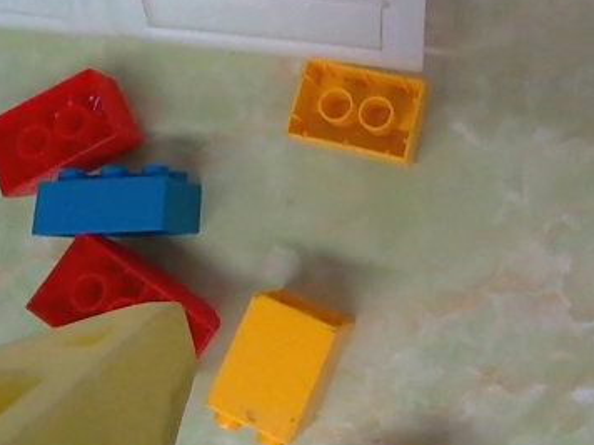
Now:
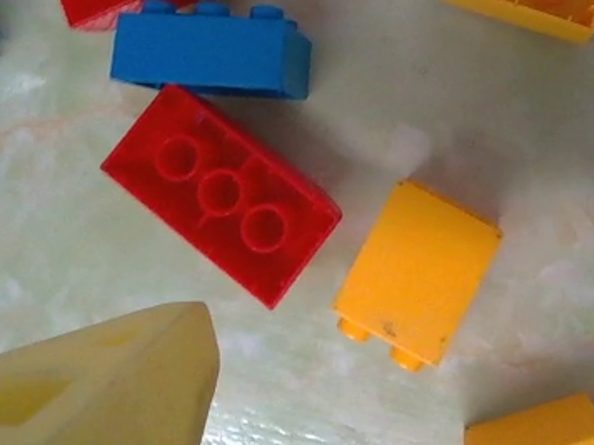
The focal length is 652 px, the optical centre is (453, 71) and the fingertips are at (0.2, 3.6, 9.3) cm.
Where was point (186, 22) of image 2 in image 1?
[91, 184]
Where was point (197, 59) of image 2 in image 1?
[101, 212]
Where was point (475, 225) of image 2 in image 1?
[314, 324]
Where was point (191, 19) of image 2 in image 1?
[95, 181]
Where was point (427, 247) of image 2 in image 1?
[278, 345]
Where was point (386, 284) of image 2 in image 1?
[247, 379]
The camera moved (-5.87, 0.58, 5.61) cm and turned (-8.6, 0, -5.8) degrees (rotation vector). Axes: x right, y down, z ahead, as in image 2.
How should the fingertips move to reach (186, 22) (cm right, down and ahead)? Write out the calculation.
Match in image 1: (91, 184)
Lens distortion: small
Without the rotation = (91, 184) rotated by (8.6, 0, 5.8) degrees = (90, 49)
Parallax in x = 90 - 186 = -96 px
Pixels from centre = 90 - 453 = -363 px
Depth = (focal length * move right - pixels from centre * move ahead) / parallax = (652 * (-5.87) - (-363) * 5.61) / (-96) = (-3827.24 - (-2036.43)) / (-96) = -1790.81 / (-96) = 18.7 cm
Right of the camera = (x - centre x) * depth / focal length = (186 - 453) * 18.7 / 652 = -7.7 cm
Down from the camera = (y - centre y) * depth / focal length = (22 - 71) * 18.7 / 652 = -1.4 cm
Offset = (right, down, depth) - fingertips = (-7.7, -1.4, 18.7) - (0.2, 3.6, 9.3) = (-7.9, -5.0, 9.4) cm
Between the fingers? no
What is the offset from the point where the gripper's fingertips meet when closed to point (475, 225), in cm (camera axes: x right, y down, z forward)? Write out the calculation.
Match in image 1: (314, 324)
Lens distortion: small
Without the rotation = (314, 324) rotated by (8.6, 0, 5.8) degrees = (301, 203)
Parallax in x = 301 - 475 = -174 px
Pixels from centre = 301 - 453 = -152 px
Depth = (focal length * move right - pixels from centre * move ahead) / parallax = (652 * (-5.87) - (-152) * 5.61) / (-174) = (-3827.24 - (-852.72)) / (-174) = -2974.52 / (-174) = 17.1 cm
Right of the camera = (x - centre x) * depth / focal length = (475 - 453) * 17.1 / 652 = 0.6 cm
Down from the camera = (y - centre y) * depth / focal length = (225 - 71) * 17.1 / 652 = 4.0 cm
Offset = (right, down, depth) - fingertips = (0.6, 4.0, 17.1) - (0.2, 3.6, 9.3) = (0.4, 0.4, 7.8) cm
Between the fingers? no
